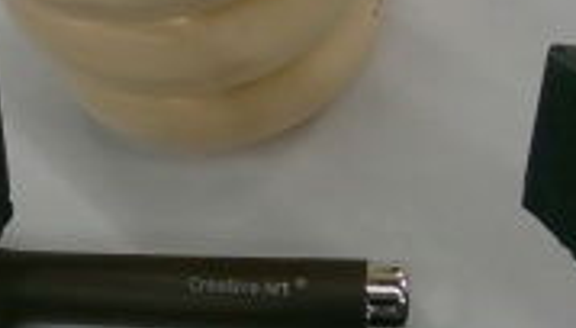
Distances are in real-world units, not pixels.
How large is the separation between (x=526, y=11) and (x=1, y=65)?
169mm

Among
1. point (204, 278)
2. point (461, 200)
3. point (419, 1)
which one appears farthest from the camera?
point (419, 1)

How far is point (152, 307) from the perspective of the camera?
17.6 cm

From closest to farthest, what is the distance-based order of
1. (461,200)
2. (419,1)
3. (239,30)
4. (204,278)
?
(239,30) → (204,278) → (461,200) → (419,1)

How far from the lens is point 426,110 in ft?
0.68

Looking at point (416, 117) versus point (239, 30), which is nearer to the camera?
point (239, 30)

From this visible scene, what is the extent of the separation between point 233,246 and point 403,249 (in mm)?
46

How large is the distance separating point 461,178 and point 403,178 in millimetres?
15

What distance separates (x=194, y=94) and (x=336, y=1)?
4.1 centimetres

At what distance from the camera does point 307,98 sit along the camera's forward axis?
0.618 feet

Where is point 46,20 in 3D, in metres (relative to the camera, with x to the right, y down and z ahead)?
(-0.054, -0.032, 0.150)

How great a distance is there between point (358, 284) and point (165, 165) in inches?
2.78

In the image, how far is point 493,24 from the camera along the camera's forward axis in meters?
0.21

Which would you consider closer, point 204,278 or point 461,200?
point 204,278

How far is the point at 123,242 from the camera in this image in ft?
0.65

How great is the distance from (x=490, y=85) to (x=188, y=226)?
0.10 m

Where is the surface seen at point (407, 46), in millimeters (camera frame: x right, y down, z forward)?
(36, -36, 215)

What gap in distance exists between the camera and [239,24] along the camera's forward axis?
0.15 meters

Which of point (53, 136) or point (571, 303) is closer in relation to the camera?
point (571, 303)

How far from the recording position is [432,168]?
0.653ft

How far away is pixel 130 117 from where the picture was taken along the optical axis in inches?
7.33

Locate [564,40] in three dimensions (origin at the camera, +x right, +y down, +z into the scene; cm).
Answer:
(8.0, -3.7, 21.1)

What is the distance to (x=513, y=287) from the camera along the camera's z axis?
0.18 m
